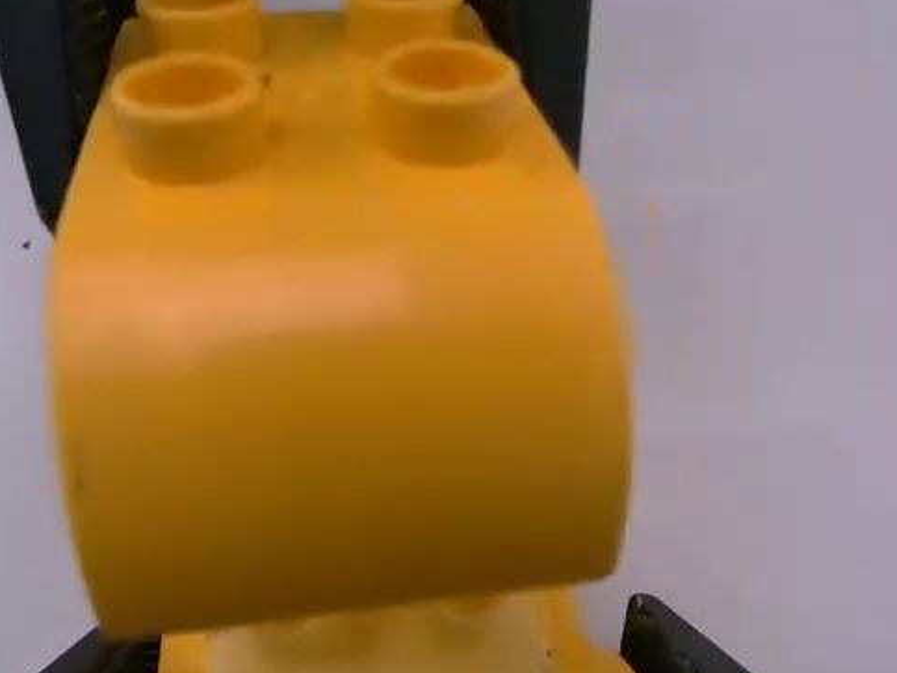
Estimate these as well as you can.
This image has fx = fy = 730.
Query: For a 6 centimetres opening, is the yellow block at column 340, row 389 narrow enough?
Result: yes
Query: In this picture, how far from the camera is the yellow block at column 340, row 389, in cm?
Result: 4.2
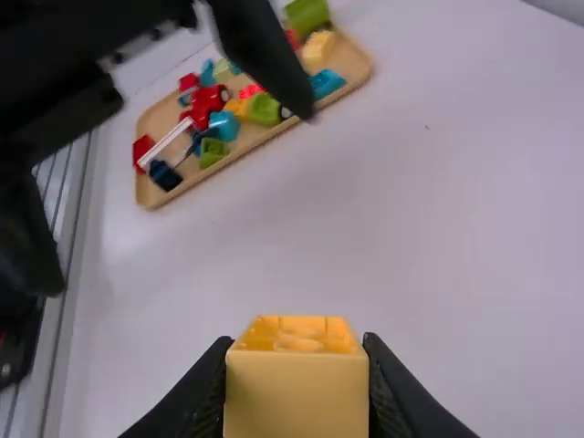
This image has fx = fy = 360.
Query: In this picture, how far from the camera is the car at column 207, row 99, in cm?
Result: 53.9
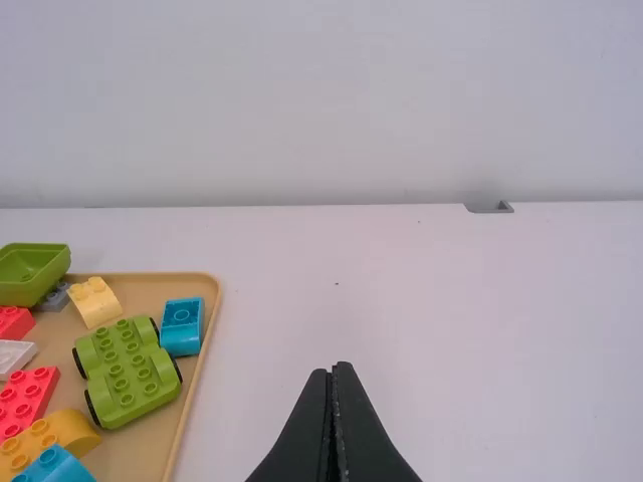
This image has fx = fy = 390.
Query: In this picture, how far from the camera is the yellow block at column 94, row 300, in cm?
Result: 35.9
